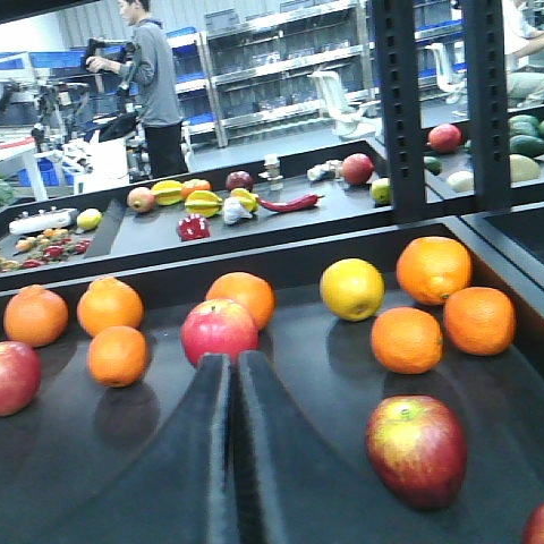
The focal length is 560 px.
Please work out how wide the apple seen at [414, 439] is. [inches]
That'd be about 2.8 inches.
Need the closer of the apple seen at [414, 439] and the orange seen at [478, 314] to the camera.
That would be the apple.
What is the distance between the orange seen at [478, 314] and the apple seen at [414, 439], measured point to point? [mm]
~247 millimeters
